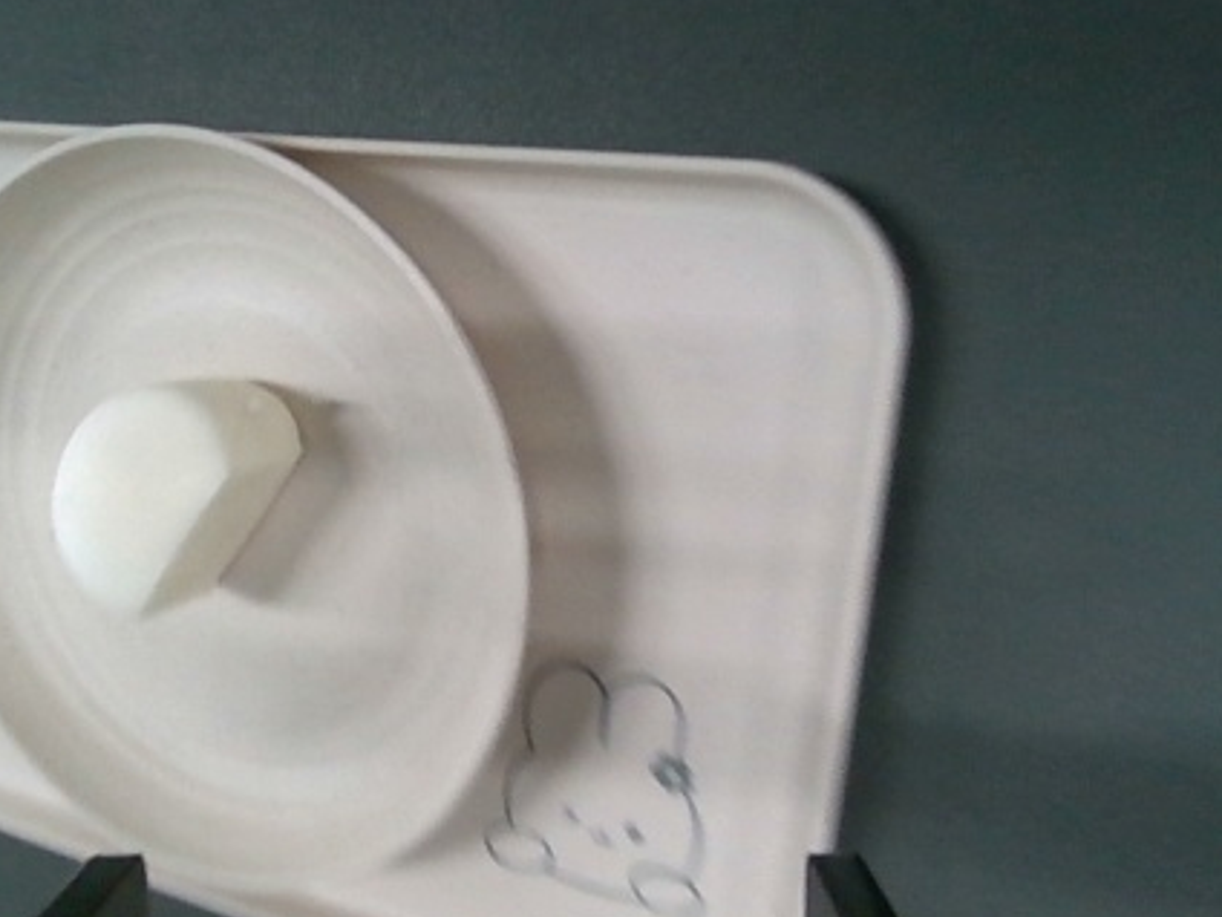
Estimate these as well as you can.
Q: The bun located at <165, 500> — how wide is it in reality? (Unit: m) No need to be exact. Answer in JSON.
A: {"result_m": 0.05}
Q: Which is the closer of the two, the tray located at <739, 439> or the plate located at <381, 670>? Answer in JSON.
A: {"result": "tray"}
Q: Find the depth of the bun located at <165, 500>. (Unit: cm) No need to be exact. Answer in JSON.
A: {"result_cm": 27}
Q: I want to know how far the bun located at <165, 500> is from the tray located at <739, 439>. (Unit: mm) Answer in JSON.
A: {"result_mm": 135}
